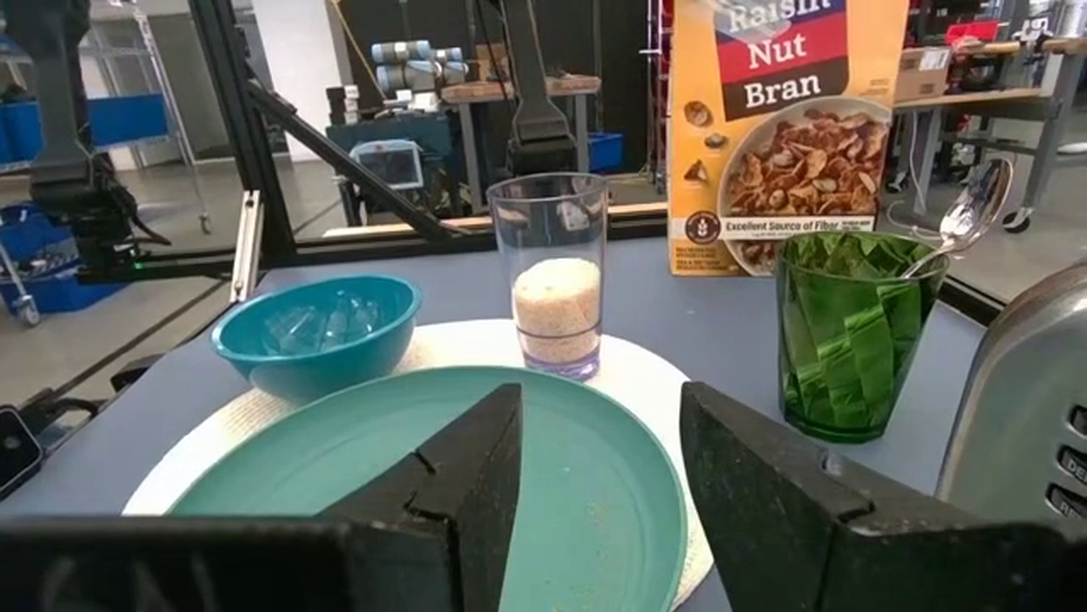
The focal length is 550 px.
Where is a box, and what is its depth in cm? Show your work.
Position in the image: (783, 62)
Opposite edges: (670, 137), (887, 137)
Span in pixels = 887 - 670 = 217 px
True span ≈ 20.2 cm
Distance = focal length · true span / span in pixels = 550 · 20.2 / 217 = 51.2 cm
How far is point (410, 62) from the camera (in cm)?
258.7
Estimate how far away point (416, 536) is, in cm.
4.8
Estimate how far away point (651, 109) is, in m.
3.941
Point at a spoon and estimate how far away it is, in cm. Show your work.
Position in the image: (972, 215)
Opposite edges: (946, 212), (980, 237)
Span in pixels = √((980 - 946)² + (237 - 212)²) = 42 px
True span ≈ 2.3 cm
Distance = focal length · true span / span in pixels = 550 · 2.3 / 42 = 30.1 cm
